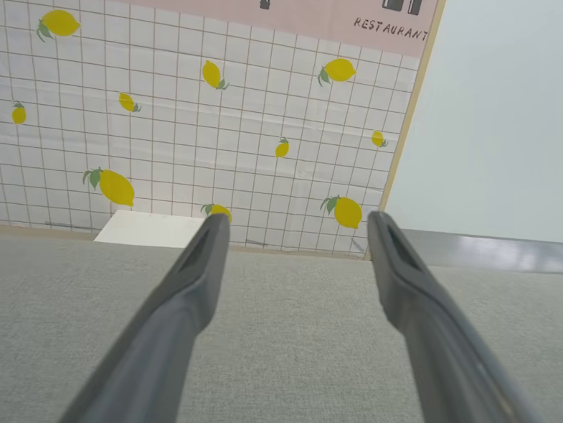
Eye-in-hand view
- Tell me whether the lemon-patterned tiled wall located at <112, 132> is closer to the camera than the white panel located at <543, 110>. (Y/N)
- Y.
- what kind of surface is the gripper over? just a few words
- a flat, speckled grey surface
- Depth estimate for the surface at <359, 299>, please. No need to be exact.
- Approx. 36 cm.
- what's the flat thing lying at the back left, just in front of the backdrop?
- it's a plain white flat piece, like a sheet of paper or card.
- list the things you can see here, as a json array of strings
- ["backdrop with lemons and a grid pattern", "pink strip with restaurant lettering", "flat white piece", "grey surface", "pale panel on the right", "two gripper fingers"]
